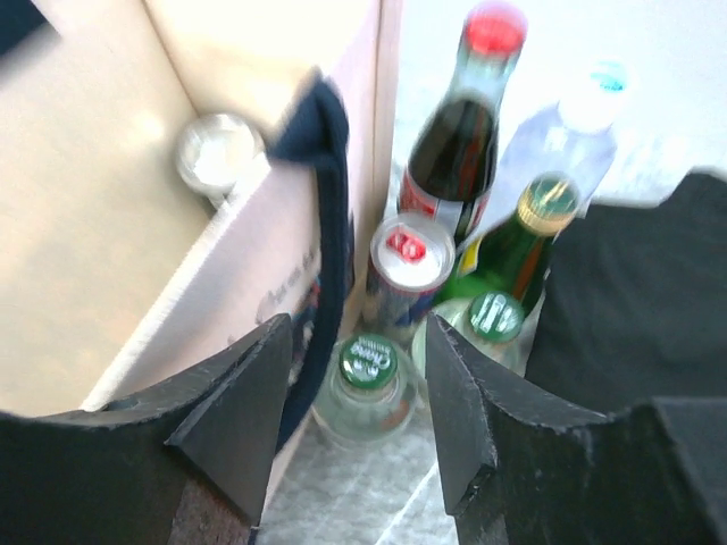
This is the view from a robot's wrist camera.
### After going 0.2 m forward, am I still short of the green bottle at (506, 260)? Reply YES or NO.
NO

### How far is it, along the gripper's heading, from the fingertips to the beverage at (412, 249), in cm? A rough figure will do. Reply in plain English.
The axial distance from the jaws to the beverage at (412, 249) is 10 cm.

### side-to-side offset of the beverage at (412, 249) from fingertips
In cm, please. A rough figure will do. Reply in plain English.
The lateral shift required before the jaws line up with the beverage at (412, 249) is 3 cm to the right.

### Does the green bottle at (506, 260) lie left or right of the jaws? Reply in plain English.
To bring the tool in line with the green bottle at (506, 260), nudge it right.

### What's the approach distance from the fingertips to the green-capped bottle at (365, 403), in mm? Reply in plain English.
Only counting the approach direction, the green-capped bottle at (365, 403) is forward of the fingertip plane by 13 mm.

